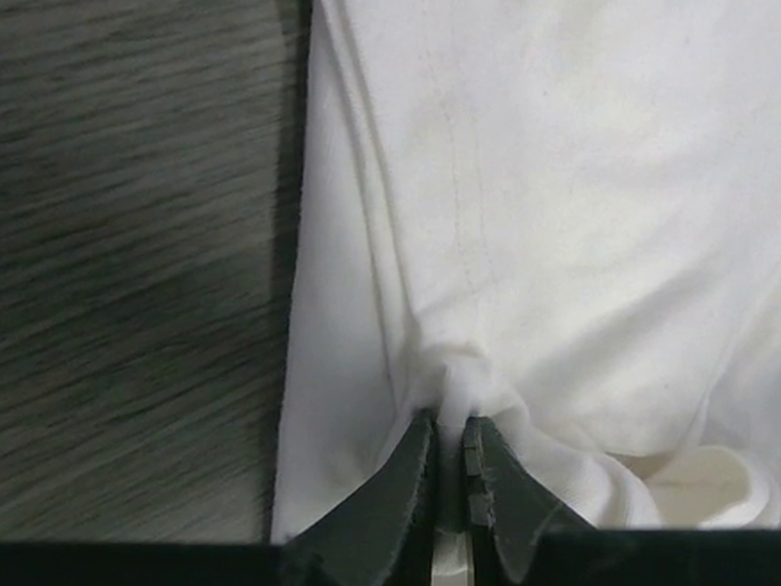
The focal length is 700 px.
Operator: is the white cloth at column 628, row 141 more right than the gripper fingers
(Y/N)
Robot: Y
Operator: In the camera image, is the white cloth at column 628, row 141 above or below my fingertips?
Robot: above
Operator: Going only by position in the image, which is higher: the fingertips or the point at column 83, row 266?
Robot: the point at column 83, row 266
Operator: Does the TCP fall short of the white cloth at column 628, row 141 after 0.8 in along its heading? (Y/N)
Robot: Y
